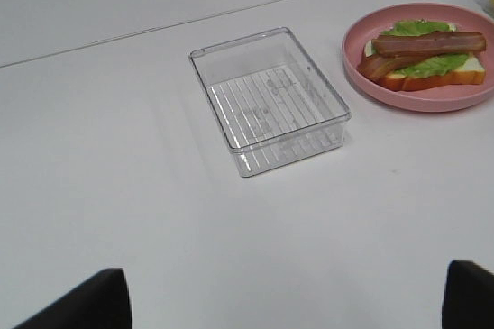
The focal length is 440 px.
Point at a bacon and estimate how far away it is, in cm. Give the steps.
Position in the image: (436, 42)
Edges: (374, 47), (485, 41)
Apparent size = sqrt((485 - 374)**2 + (47 - 41)**2) = 111 px
Actual size ~ 13.6 cm
Depth = focal length * actual size / apparent size = 440 * 13.6 / 111 = 53.9 cm
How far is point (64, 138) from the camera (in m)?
0.535
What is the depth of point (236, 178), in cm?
47.8
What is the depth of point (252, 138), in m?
0.517
